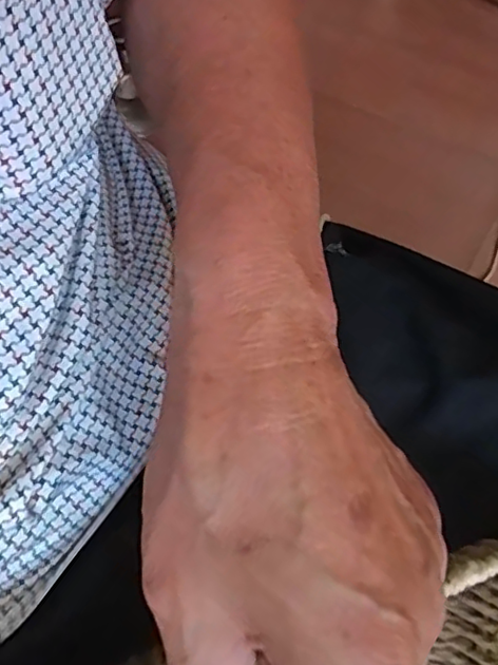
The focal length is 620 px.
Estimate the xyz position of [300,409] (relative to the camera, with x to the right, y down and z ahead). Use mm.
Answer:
(14, 20, 180)

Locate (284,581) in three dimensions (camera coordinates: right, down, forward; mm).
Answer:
(9, 60, 170)

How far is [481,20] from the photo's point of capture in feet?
3.41

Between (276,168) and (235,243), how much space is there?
0.04 m

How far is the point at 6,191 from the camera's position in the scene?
204mm

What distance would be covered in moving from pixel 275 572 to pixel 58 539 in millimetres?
142

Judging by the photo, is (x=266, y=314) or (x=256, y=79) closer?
(x=266, y=314)

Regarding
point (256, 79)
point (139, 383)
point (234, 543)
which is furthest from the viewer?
point (139, 383)

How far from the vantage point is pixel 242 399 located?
18.0cm

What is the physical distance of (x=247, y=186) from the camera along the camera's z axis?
20.3cm

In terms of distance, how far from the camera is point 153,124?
0.27 meters

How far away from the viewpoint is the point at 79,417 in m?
0.27

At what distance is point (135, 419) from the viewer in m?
0.29

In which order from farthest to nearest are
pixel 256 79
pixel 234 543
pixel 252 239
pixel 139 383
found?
pixel 139 383 → pixel 256 79 → pixel 252 239 → pixel 234 543

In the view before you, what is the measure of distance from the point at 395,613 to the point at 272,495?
0.134 feet

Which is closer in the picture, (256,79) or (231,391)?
(231,391)

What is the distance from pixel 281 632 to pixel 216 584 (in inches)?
0.79

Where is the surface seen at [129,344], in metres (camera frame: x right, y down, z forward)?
(-0.057, 0.004, 0.297)

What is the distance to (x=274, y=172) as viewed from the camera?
209 millimetres

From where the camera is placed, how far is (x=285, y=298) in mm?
192

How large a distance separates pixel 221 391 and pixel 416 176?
2.793 feet

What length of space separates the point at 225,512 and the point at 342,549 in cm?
3.1

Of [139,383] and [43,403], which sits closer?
[43,403]
